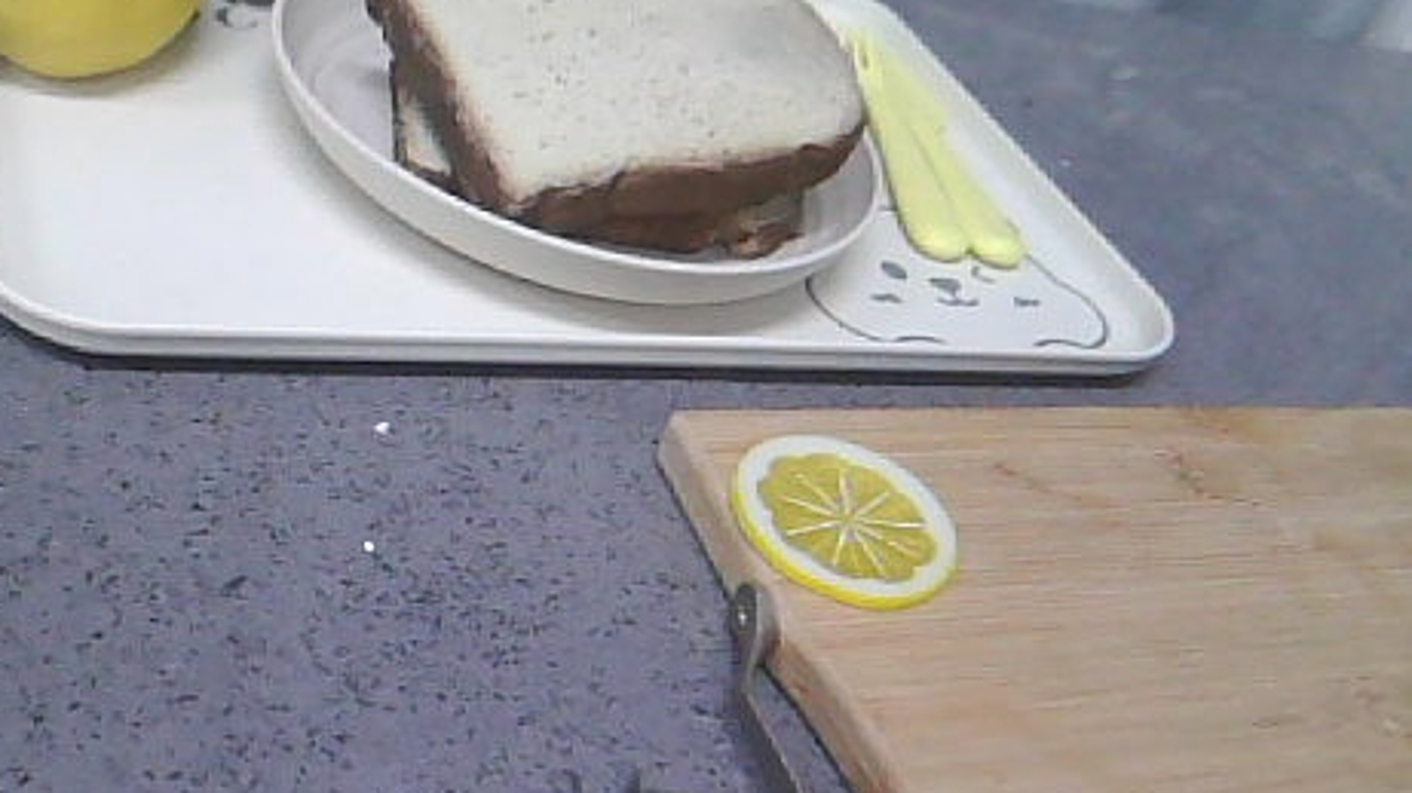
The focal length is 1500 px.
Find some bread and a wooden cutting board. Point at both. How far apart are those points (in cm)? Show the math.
Bread: pixel (595, 81), depth ≈ 43.9 cm
Wooden cutting board: pixel (1208, 766), depth ≈ 34.2 cm
Offset across the image ≈ 23.2 cm
Depth offset = 43.9 - 34.2 = 9.7 cm
Straight-line distance = √(offset across the image² + depth offset²) = √(23.2² + 9.7²) = 25.1 cm
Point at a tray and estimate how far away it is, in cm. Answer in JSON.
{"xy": [151, 209], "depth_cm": 41.4}
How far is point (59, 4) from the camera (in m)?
0.42
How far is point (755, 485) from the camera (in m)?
0.37
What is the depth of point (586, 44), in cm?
44.9
